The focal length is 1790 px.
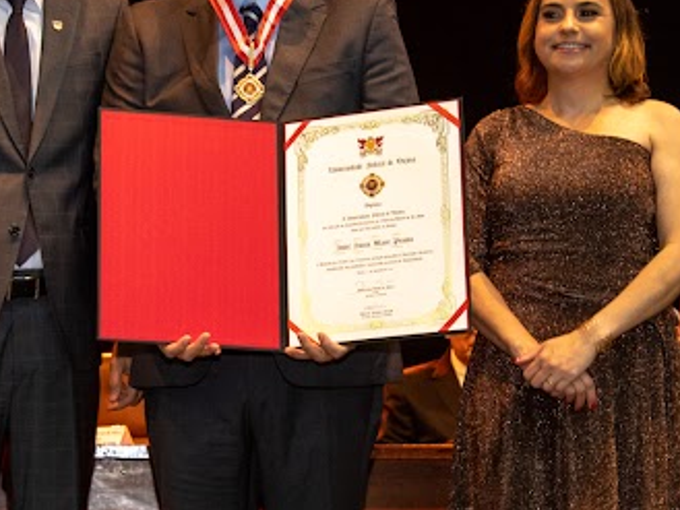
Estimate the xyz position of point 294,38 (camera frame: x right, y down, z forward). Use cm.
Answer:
(-7, -35, 293)

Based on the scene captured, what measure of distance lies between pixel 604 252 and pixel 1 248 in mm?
956

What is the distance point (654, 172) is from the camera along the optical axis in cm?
292

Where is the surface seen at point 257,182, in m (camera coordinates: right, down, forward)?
(-0.13, -0.11, 2.83)

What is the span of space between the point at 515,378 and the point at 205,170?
0.60 meters

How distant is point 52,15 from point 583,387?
106 centimetres

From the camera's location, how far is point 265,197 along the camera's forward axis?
2830 millimetres

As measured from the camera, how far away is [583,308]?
2.85 m

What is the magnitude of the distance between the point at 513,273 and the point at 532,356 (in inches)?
7.6

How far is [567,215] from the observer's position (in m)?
2.88

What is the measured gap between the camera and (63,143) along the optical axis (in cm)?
291

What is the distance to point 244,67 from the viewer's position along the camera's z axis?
292 cm

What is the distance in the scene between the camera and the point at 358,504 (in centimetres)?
286

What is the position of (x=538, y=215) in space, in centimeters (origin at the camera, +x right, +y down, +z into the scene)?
(32, -6, 289)

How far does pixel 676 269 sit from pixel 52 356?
995 mm

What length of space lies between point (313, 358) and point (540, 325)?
14.8 inches

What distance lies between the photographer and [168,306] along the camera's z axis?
275cm

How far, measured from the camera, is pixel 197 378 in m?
2.82
